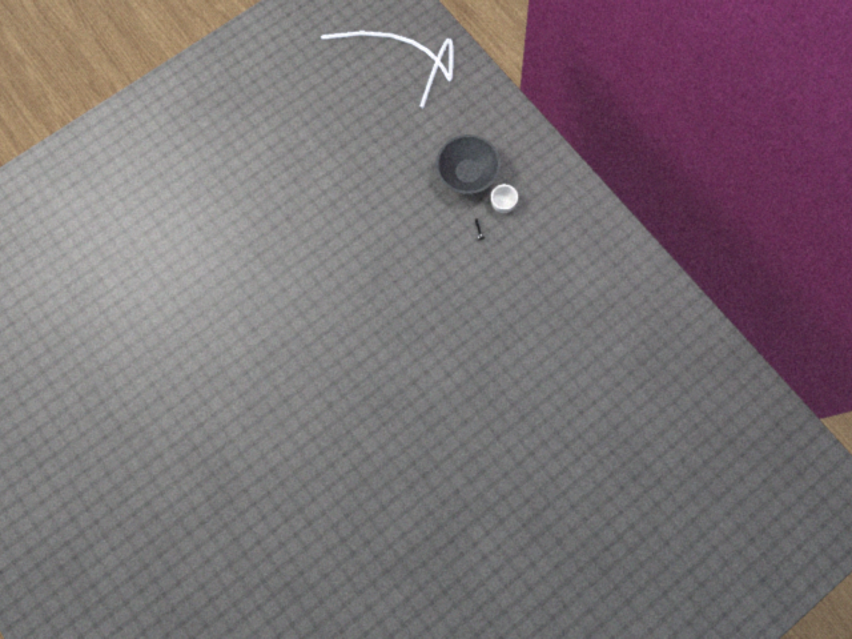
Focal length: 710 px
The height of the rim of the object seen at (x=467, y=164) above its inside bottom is 2 centimetres.
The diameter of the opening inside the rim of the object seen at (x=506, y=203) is 3 centimetres.
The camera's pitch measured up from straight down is 15 degrees.
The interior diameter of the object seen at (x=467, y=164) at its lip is 8 centimetres.
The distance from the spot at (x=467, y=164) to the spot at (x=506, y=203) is 7 centimetres.
